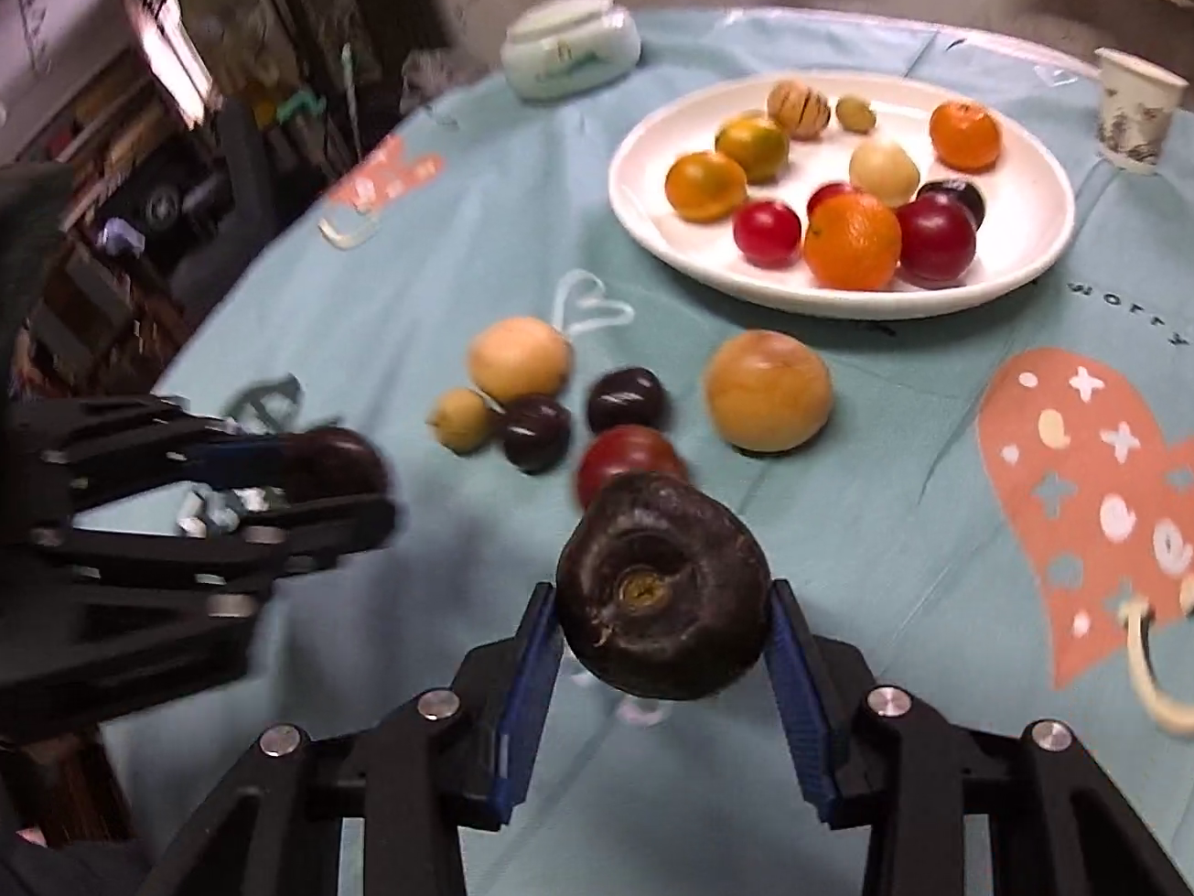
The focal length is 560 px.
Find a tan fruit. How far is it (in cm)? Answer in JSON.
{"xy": [767, 391], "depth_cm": 18.2}
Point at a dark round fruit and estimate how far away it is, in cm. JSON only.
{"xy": [661, 573], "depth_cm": 11.1}
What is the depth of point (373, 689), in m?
0.184
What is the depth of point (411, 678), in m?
0.184
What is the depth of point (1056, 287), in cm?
22.1
